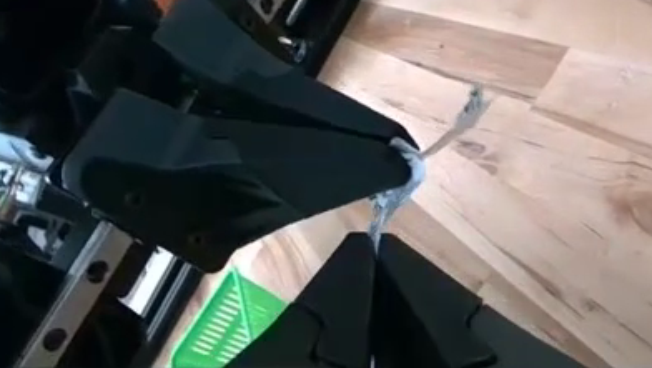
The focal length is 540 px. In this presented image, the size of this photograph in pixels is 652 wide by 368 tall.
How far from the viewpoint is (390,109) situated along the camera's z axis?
0.46 m

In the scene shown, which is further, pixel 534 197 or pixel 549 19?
pixel 549 19

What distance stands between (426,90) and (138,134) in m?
0.32

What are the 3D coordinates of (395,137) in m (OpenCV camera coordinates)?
(0.015, -0.010, 0.118)

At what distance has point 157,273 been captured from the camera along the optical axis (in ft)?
2.27

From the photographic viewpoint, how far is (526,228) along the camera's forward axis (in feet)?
0.96

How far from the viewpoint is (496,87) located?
0.36 meters

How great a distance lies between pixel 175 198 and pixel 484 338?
0.11m

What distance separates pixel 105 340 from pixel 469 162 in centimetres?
25.2

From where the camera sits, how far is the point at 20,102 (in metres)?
0.16

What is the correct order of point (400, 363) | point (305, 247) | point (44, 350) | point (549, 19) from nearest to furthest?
point (400, 363)
point (44, 350)
point (549, 19)
point (305, 247)

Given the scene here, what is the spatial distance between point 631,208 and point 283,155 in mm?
197

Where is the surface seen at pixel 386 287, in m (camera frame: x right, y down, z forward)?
(0.010, 0.017, 0.088)

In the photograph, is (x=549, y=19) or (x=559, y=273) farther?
(x=549, y=19)

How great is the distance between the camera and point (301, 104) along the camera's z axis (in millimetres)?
128

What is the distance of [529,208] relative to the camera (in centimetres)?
29.7

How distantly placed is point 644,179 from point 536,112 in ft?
0.28

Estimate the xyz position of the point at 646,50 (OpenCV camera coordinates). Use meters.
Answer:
(0.165, -0.069, 0.271)

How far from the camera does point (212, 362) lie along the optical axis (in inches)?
18.90

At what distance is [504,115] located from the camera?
339 millimetres

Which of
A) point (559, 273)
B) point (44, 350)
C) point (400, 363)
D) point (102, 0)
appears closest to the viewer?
point (400, 363)

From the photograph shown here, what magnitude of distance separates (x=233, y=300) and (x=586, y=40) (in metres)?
0.33

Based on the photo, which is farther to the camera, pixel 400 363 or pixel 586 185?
pixel 586 185
